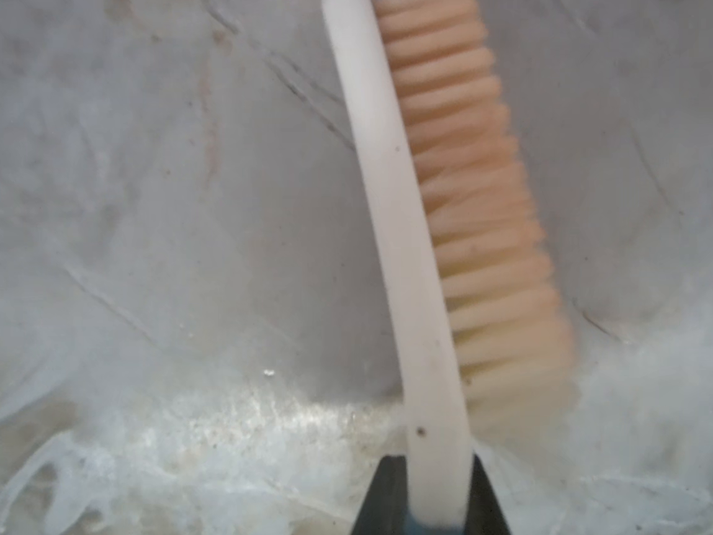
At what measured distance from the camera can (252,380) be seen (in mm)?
126

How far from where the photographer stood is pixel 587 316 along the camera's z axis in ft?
0.39

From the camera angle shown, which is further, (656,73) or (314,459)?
(314,459)

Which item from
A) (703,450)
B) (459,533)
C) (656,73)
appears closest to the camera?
(459,533)

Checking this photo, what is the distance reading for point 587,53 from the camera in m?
0.10

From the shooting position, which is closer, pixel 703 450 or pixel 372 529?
pixel 372 529

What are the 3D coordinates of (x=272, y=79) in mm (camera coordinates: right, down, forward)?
(-20, -44, 107)

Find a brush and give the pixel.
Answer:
(398, 204)

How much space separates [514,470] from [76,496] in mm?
126

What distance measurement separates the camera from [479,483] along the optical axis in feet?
0.26

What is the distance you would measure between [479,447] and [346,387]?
0.05 metres

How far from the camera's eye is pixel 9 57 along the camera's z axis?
10.9 centimetres

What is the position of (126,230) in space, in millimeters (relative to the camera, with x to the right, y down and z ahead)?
(-56, -9, 117)

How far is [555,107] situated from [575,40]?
0.02 meters

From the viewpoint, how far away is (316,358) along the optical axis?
124mm

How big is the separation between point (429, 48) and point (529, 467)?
0.392 feet

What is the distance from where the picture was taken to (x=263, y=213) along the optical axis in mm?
115

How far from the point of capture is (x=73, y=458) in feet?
0.43
